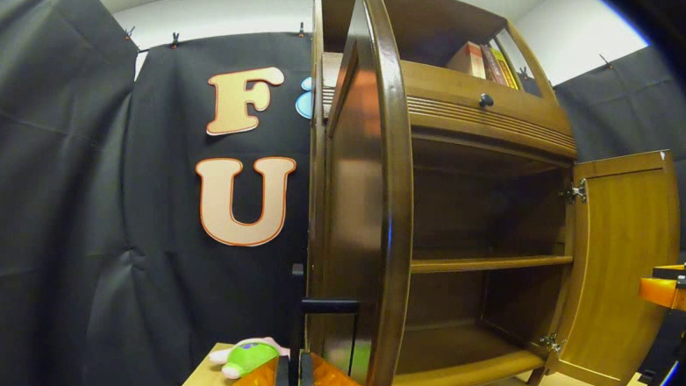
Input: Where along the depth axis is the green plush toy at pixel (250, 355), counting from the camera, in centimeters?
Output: That's 50.7 centimeters.
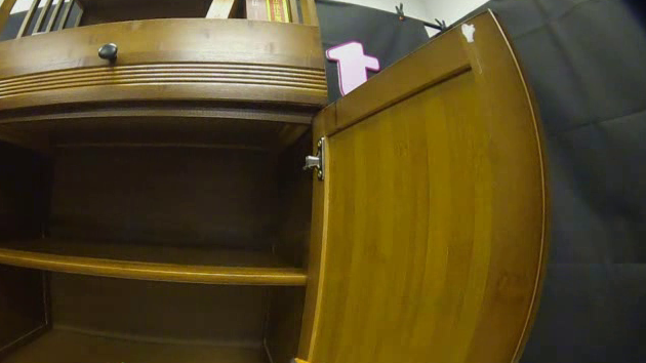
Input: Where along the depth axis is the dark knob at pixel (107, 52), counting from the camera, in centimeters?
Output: That's 34.5 centimeters.
